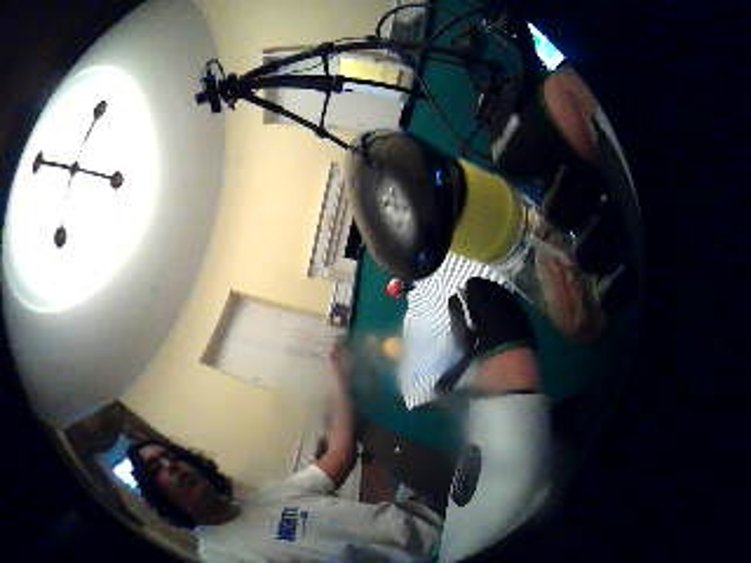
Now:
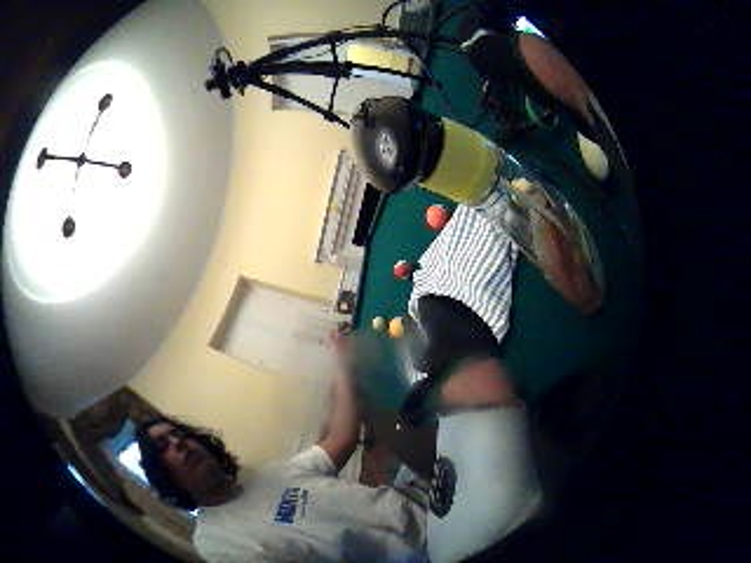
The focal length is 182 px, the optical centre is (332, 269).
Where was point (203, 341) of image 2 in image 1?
[194, 357]
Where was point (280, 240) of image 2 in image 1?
[272, 254]
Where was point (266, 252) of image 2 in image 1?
[257, 266]
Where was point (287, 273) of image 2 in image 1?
[279, 287]
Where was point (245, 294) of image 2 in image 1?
[236, 309]
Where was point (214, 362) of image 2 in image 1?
[206, 378]
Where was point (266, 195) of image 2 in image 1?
[257, 209]
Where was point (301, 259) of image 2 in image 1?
[293, 273]
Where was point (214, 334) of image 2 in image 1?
[206, 349]
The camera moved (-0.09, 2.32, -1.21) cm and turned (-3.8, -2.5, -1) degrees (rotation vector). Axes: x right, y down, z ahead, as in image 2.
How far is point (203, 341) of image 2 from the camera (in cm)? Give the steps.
In image 1: (194, 357)
Lens distortion: too large to triangulate
Estimated depth ~ 262.4 cm
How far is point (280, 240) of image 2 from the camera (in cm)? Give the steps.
In image 1: (272, 254)
Lens distortion: small
With the camera's turn undone = (272, 254) rotated by (3.8, 2.5, 1) degrees = (281, 241)
Parallax in x = 281 - 280 = 1 px, too small to triangulate
Estimated depth ~ 331.4 cm
